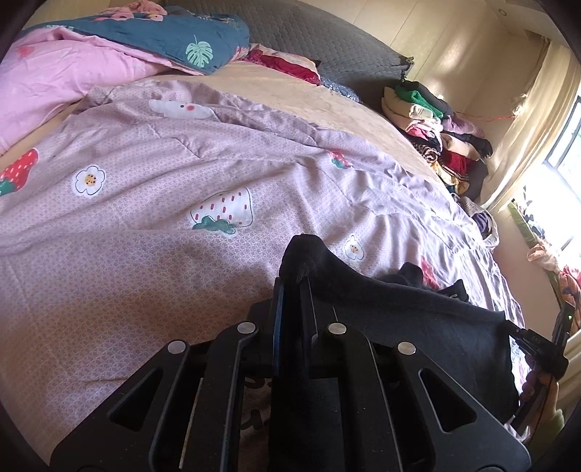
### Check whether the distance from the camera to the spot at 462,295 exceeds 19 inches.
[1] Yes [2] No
2

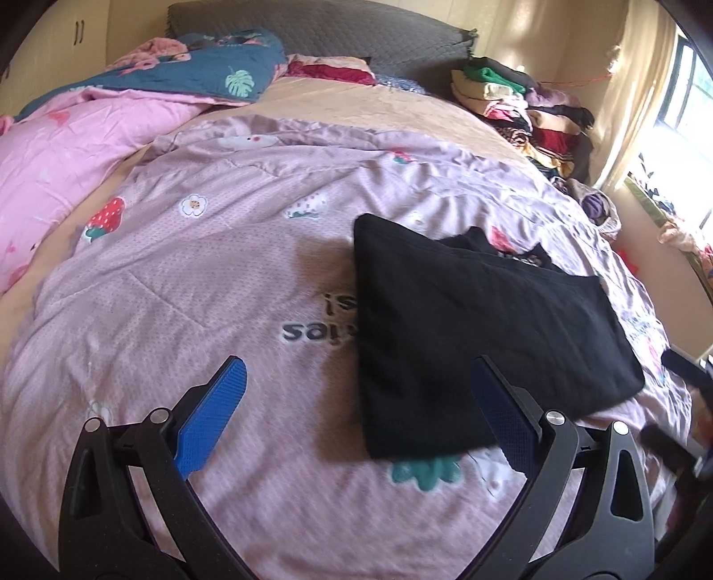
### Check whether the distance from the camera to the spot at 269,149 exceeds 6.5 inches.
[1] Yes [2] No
1

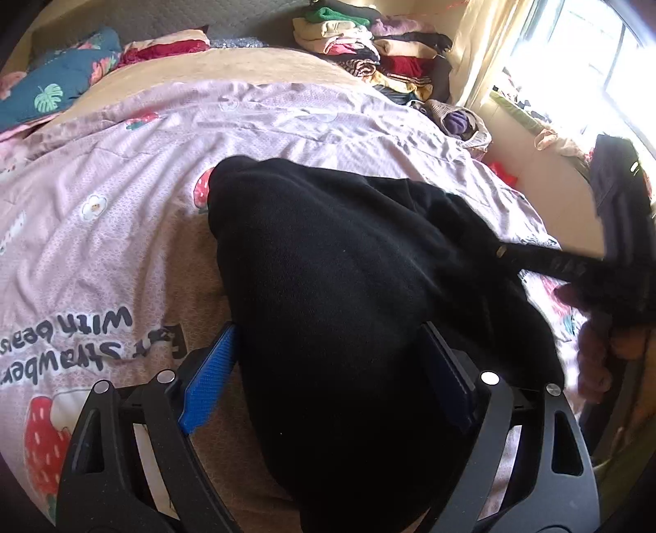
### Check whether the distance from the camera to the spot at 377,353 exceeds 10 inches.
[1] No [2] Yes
1

